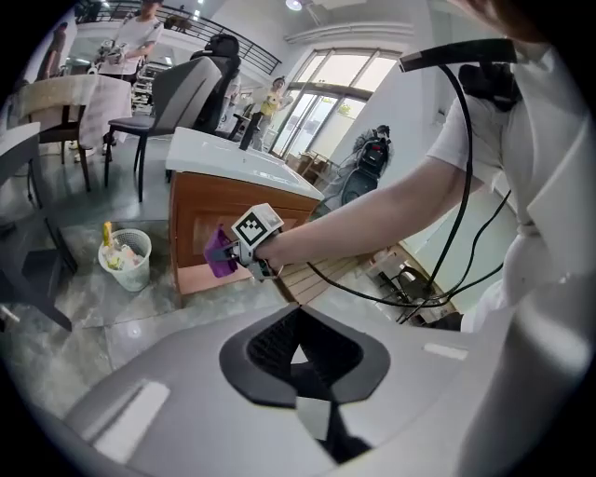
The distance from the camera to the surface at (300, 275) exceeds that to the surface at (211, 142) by 0.93 m.
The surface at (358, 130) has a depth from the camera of 2.95 m.
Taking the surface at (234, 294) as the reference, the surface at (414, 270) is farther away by 0.73 m.
